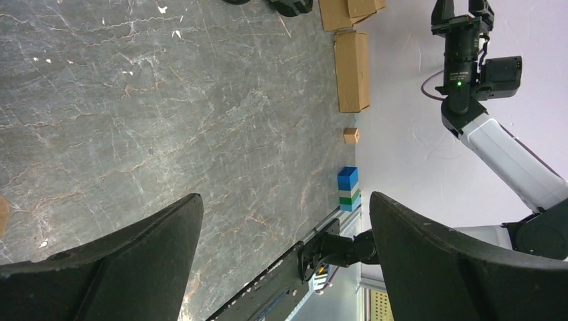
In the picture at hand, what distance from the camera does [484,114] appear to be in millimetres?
514

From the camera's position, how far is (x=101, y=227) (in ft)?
0.791

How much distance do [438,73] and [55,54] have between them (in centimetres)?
76.1

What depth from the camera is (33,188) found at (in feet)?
0.658

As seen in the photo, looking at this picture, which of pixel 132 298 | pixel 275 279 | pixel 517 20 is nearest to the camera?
pixel 132 298

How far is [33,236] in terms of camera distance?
202 millimetres

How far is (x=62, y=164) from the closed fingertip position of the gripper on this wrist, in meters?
0.181

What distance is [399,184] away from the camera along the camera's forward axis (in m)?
0.821

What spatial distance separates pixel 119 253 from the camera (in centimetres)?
7.5

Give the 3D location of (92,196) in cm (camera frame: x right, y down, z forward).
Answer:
(-16.0, 2.9, 23.4)

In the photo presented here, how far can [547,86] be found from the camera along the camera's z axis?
62.0 centimetres

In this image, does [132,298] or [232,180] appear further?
[232,180]

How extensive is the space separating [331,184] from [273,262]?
0.862 ft

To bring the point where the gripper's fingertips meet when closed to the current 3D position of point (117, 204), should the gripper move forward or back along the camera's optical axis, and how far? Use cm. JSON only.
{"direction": "forward", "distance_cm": 10.3}

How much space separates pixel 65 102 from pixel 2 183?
6.7cm

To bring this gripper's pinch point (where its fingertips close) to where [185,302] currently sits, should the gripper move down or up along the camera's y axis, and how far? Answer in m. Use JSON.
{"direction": "down", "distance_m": 0.139}

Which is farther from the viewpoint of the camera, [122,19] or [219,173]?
[219,173]

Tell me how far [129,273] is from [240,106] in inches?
12.85

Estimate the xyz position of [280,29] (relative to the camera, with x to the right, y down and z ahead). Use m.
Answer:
(-0.013, -0.212, 0.465)

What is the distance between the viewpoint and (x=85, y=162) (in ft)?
0.749

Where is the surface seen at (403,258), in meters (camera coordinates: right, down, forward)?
(0.042, 0.035, 0.104)

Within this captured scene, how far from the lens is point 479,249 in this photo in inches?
2.95

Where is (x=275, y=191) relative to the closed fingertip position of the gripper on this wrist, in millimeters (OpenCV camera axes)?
(-19, 31, 323)

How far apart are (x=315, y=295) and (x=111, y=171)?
518 mm

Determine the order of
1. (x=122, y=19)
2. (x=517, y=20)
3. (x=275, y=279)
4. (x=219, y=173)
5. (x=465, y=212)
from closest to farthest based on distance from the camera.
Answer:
(x=122, y=19), (x=219, y=173), (x=275, y=279), (x=517, y=20), (x=465, y=212)

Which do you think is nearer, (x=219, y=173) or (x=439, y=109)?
(x=219, y=173)

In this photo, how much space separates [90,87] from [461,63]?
1.886 feet
